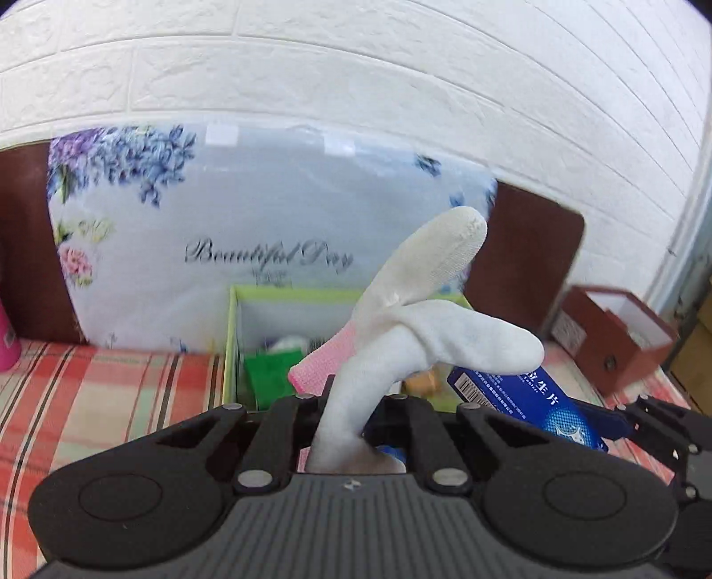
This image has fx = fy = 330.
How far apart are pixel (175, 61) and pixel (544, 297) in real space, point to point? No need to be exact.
57 centimeters

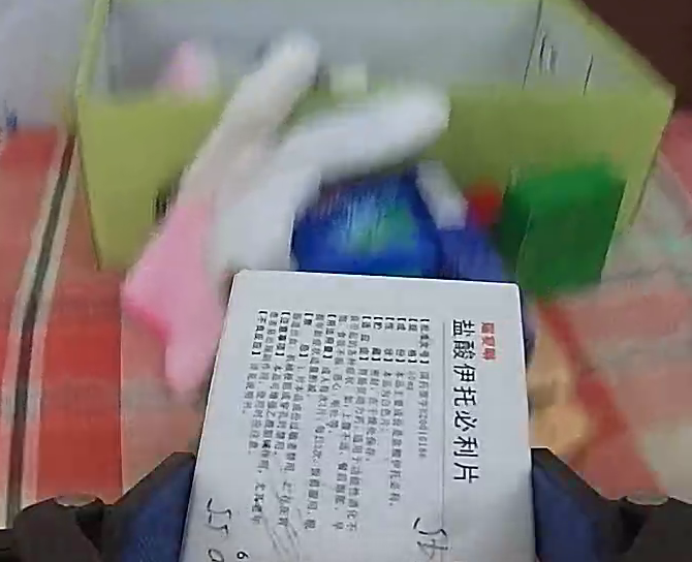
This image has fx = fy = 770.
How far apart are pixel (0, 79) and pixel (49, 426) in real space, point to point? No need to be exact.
25 centimeters

